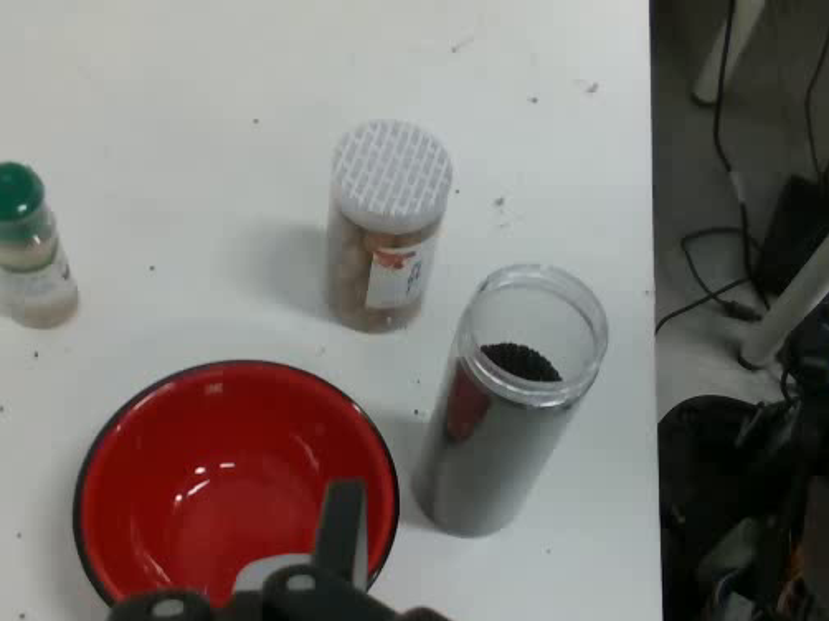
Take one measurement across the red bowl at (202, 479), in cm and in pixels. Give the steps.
Actual span: about 15.6 cm
Opposite edges: (78, 483), (397, 483)
Apparent span = 397 - 78 = 319 px
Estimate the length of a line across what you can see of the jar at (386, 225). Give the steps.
Actual span: about 5.9 cm
Opposite edges: (329, 221), (438, 230)
Apparent span = sqrt((438 - 329)^2 + (230 - 221)^2) = 109 px
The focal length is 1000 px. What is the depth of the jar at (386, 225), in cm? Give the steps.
Distance from the camera = focal length * actual span / apparent span = 1000 * 5.9 / 109 = 54.1 cm
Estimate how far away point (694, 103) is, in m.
1.536
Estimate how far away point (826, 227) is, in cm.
140.8
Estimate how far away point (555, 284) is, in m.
0.432
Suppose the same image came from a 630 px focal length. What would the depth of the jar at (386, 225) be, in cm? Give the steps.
Distance from the camera = focal length * actual span / apparent span = 630 * 5.9 / 109 = 34.1 cm
